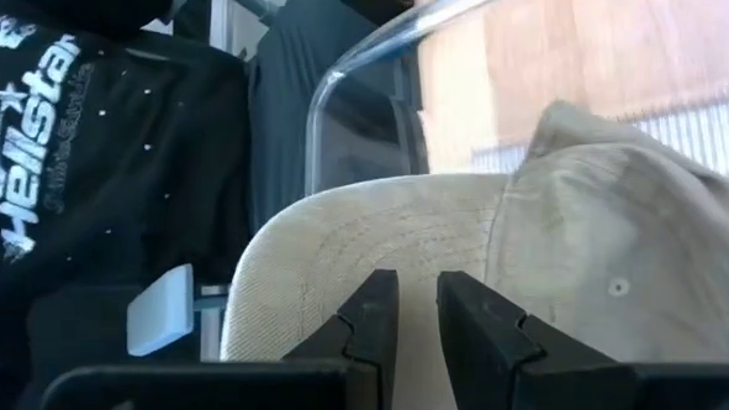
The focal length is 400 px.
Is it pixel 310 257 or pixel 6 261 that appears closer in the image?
pixel 310 257

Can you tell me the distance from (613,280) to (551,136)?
57 mm

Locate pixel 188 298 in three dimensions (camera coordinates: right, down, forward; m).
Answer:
(-0.237, 0.126, 0.543)

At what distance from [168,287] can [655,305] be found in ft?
1.925

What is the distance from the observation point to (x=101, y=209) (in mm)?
559

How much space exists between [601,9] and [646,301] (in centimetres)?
13.9

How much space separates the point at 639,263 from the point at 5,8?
768mm

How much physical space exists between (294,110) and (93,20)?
1.163 ft

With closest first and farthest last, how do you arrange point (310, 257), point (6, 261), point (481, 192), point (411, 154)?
point (310, 257)
point (481, 192)
point (411, 154)
point (6, 261)

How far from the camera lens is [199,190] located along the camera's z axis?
0.587m

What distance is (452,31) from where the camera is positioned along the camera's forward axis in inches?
9.58

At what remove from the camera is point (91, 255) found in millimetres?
567

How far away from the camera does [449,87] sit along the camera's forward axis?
0.241 meters

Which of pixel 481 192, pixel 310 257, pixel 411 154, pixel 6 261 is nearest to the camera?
pixel 310 257

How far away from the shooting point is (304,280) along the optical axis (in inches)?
4.38

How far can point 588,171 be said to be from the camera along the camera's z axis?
137 millimetres

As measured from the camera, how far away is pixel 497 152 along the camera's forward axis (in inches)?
8.49

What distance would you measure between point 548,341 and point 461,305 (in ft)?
0.068

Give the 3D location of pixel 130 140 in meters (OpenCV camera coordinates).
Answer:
(-0.333, -0.092, 0.579)

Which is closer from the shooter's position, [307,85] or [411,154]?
[411,154]

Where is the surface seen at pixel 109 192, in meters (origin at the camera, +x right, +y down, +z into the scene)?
(-0.353, -0.018, 0.563)

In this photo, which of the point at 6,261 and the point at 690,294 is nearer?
the point at 690,294

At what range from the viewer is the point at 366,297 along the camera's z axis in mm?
83
